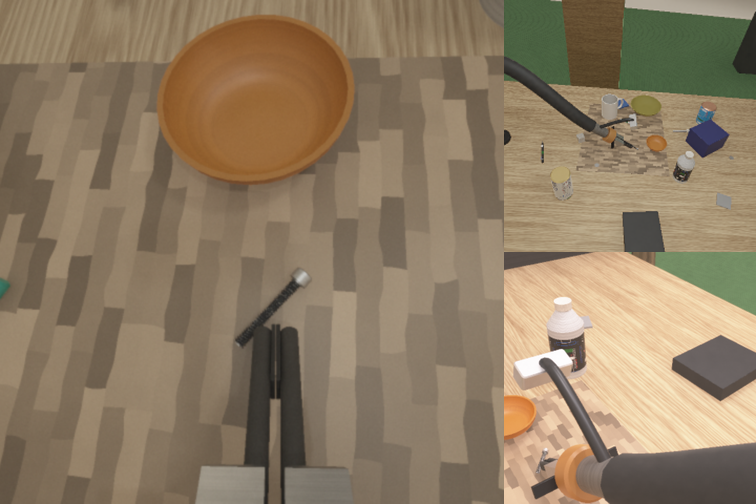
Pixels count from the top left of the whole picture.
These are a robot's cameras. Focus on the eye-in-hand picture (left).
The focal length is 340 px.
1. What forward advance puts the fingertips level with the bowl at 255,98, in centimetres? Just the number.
10.4
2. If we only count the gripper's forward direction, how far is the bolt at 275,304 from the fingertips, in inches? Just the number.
0.5
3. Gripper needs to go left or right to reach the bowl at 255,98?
left
